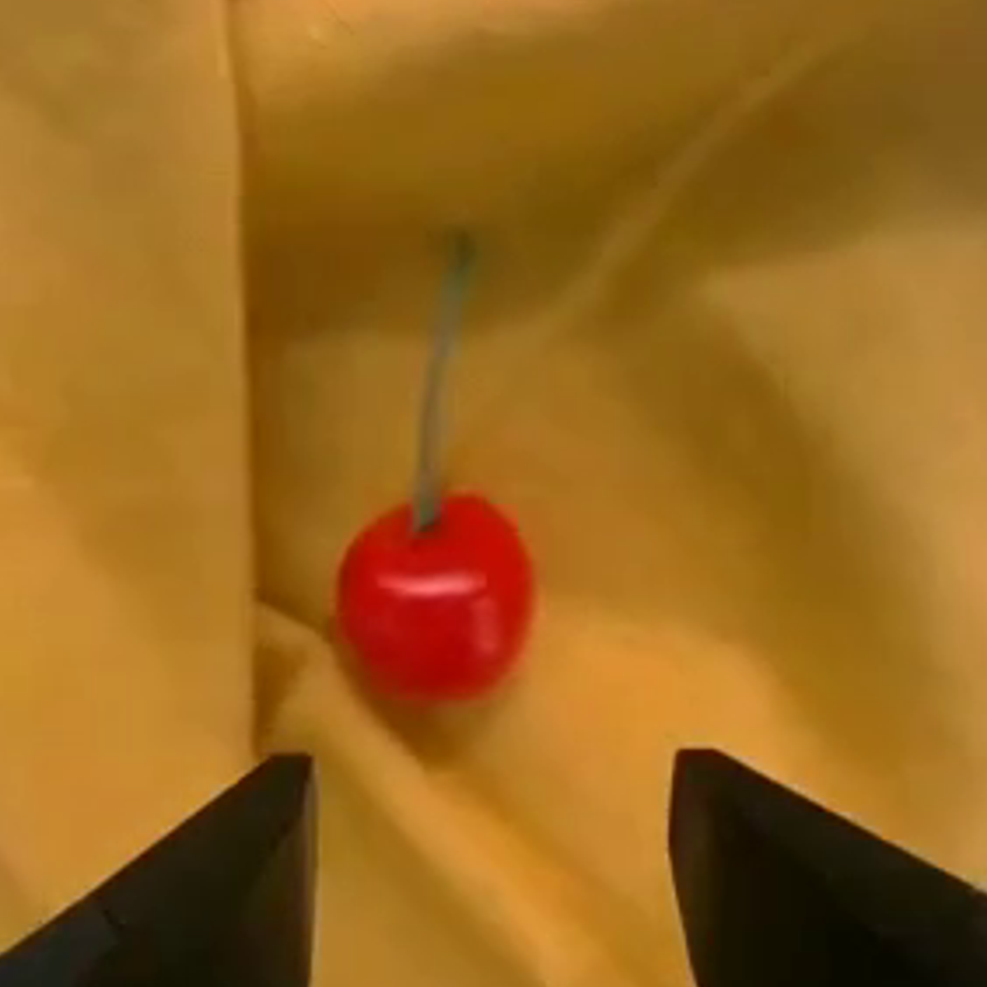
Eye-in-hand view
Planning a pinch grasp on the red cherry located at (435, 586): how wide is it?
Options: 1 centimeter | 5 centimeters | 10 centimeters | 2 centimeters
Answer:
2 centimeters
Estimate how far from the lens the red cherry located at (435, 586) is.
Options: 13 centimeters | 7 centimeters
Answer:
13 centimeters
